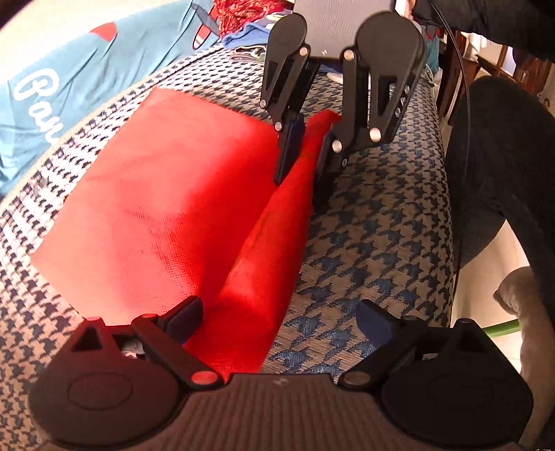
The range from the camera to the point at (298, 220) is 15 cm.
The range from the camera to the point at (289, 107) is 17 cm.
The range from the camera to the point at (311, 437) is 4 cm.
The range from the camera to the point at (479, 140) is 22 cm.
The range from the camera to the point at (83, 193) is 18 cm.
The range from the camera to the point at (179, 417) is 4 cm.
